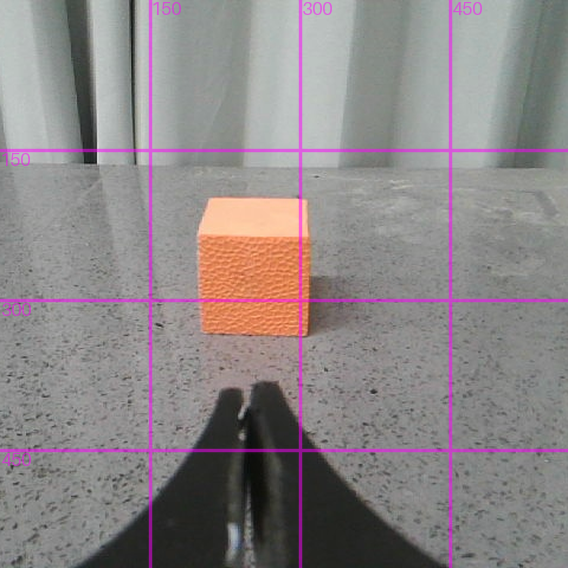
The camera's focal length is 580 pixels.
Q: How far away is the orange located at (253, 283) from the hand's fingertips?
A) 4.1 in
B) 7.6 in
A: B)
